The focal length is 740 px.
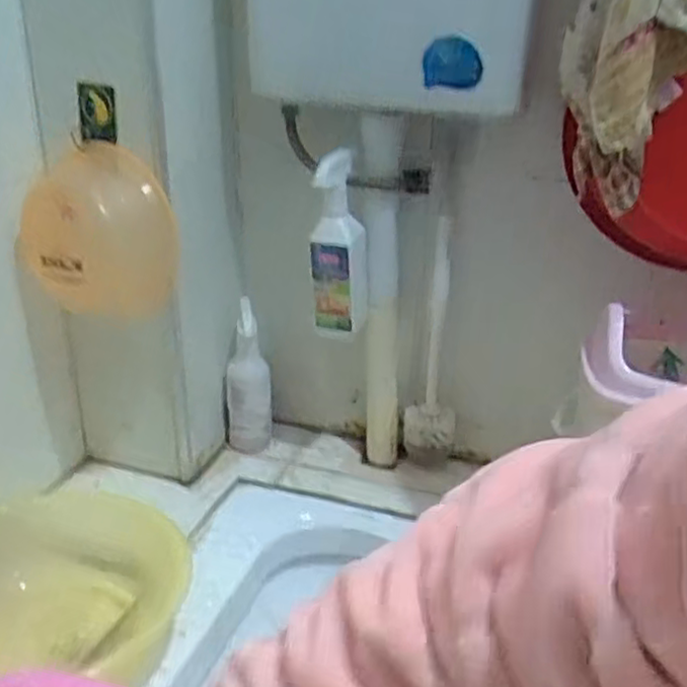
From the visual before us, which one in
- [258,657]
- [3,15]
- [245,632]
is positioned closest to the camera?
[258,657]

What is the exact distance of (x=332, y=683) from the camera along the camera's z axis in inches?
12.72

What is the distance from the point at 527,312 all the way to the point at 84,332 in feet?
2.03

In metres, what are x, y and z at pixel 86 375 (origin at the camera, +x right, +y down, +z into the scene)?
(-0.364, 0.045, 1.031)

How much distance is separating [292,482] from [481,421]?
0.30 meters

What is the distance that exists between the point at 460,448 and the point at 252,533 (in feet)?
1.15

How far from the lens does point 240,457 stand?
3.775 feet

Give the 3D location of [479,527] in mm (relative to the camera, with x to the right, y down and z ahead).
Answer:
(57, 77, 309)

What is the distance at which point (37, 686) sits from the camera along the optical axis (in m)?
0.54

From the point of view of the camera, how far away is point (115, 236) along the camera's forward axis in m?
0.88

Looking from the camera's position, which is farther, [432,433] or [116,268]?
[432,433]

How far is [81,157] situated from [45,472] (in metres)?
0.47

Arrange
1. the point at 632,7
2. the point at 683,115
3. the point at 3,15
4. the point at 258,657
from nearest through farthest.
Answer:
the point at 258,657
the point at 632,7
the point at 683,115
the point at 3,15

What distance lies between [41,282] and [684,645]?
0.85 metres

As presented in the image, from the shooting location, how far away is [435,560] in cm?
33.0

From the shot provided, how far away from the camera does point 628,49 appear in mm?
606

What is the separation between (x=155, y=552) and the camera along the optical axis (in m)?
0.89

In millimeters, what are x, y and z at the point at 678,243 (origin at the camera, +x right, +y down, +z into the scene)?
(371, -111, 828)

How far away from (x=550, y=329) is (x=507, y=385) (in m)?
0.10

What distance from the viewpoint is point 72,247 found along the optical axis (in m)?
0.86

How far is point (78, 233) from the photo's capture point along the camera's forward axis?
847 millimetres

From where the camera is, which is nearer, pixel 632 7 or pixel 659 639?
pixel 659 639

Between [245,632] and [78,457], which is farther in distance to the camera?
[78,457]
